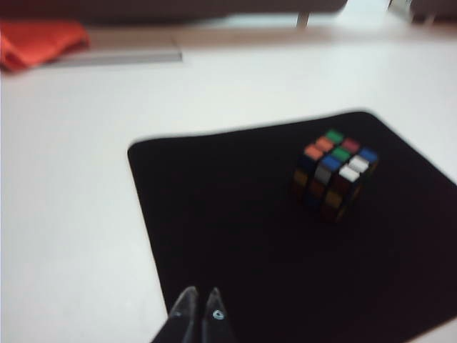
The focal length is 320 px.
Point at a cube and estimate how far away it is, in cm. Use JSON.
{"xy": [335, 167], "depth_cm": 29.8}
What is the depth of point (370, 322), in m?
0.254
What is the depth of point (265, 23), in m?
0.727
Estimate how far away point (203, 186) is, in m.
0.340
